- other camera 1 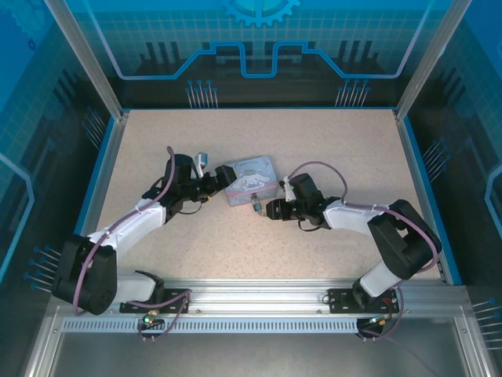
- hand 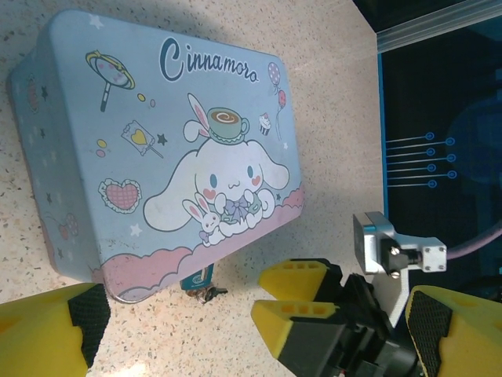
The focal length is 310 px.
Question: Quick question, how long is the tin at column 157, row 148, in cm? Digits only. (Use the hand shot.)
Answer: 18.4

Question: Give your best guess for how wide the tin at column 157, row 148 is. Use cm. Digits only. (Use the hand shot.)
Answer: 12.7

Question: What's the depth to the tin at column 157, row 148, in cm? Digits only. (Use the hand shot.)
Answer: 15.1

